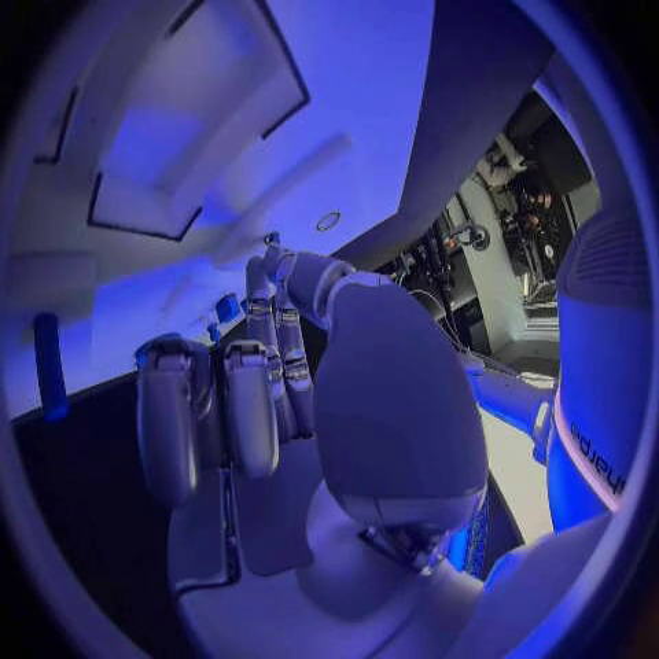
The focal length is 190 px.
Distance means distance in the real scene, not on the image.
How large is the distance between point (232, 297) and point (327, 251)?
0.400 ft

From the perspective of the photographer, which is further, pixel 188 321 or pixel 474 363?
pixel 474 363

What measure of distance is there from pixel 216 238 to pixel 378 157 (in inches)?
4.64

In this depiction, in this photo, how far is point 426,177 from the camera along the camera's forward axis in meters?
0.166

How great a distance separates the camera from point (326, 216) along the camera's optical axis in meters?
0.144

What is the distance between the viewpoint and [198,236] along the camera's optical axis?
0.284ft

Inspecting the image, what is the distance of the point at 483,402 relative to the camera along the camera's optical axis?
1.159 ft

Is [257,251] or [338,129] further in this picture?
[257,251]

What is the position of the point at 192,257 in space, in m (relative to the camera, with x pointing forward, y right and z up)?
(0.098, -0.086, 0.037)

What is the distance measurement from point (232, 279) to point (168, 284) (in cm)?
6.0

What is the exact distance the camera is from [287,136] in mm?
65

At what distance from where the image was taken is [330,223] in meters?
0.157

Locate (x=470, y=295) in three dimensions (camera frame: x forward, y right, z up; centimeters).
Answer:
(131.6, 126.2, 22.7)

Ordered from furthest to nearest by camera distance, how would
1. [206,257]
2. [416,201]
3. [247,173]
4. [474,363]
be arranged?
1. [474,363]
2. [416,201]
3. [206,257]
4. [247,173]

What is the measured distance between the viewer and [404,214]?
24.7cm

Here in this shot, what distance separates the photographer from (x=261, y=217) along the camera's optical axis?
104 mm

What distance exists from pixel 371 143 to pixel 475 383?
49.5 cm

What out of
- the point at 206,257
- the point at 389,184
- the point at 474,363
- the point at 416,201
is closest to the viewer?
the point at 206,257

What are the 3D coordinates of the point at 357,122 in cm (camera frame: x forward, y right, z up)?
(7.4, 1.7, 8.8)

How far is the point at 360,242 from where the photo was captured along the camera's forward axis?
0.271 m

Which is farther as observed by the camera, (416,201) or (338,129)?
(416,201)

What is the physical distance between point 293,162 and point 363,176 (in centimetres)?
6.4

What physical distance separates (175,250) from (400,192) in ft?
0.691
